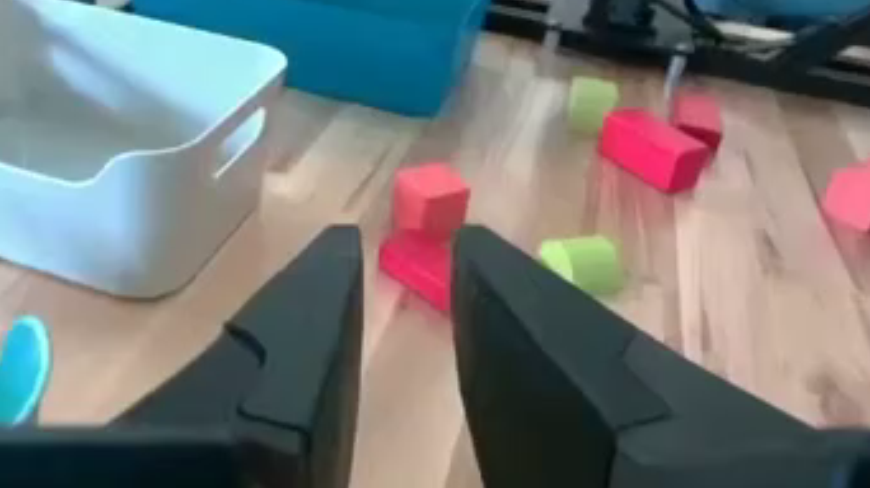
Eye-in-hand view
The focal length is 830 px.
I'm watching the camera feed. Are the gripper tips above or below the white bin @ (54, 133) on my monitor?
below
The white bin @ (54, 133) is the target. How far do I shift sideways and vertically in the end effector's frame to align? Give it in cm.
left 18.3, then down 11.7
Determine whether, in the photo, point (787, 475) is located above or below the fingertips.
below
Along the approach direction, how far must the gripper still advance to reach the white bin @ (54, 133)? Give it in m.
0.362
